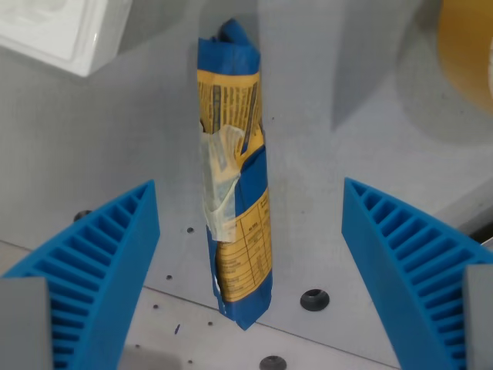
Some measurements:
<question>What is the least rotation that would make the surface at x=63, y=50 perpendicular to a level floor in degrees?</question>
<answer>87</answer>
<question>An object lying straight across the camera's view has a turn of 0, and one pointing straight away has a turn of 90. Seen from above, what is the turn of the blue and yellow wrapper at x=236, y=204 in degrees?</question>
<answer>86</answer>
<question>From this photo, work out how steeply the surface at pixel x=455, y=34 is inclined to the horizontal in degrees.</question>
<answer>89</answer>
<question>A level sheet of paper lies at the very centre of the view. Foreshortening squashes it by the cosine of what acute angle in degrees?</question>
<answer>28</answer>
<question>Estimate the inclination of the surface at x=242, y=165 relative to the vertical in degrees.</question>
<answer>33</answer>
